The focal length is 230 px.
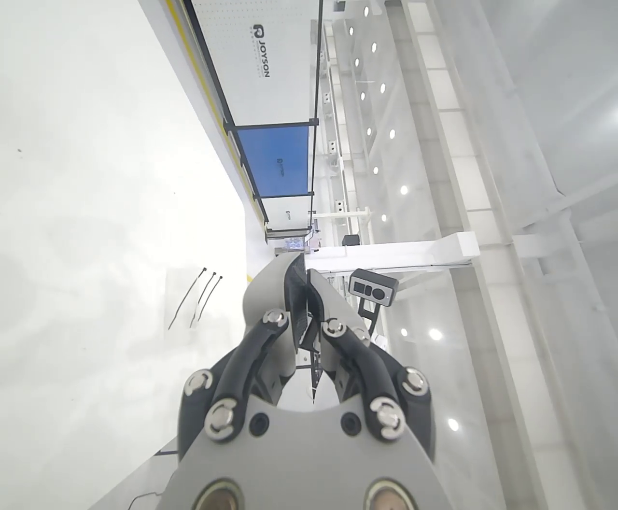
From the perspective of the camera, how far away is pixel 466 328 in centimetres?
312.6

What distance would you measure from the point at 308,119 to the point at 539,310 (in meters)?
3.317

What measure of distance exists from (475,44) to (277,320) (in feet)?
15.128

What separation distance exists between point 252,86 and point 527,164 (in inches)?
119.63

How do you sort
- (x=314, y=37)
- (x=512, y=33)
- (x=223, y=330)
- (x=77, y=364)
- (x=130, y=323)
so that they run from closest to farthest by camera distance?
(x=77, y=364) → (x=130, y=323) → (x=223, y=330) → (x=314, y=37) → (x=512, y=33)

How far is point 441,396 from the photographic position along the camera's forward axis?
11.573 feet

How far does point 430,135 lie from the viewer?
3.576 metres

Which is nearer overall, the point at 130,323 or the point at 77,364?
the point at 77,364

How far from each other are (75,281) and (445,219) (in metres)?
4.041

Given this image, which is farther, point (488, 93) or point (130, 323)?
point (488, 93)

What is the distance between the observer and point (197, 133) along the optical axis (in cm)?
44.6

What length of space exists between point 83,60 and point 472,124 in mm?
4170

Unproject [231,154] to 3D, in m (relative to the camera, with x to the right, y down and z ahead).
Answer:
(-0.822, -1.302, 2.467)

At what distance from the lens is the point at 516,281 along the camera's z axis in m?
2.597

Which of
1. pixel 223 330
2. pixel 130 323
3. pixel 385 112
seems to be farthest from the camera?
pixel 385 112

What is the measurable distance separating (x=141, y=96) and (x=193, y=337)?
376 millimetres

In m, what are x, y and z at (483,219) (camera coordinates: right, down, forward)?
(2.317, -0.641, 2.794)

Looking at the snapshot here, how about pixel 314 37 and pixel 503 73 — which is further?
pixel 503 73

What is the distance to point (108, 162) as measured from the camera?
0.759ft

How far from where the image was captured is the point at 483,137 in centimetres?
284.1

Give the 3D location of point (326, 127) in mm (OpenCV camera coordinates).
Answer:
(506, -3184, 4902)

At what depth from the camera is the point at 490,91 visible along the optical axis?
104.68 inches
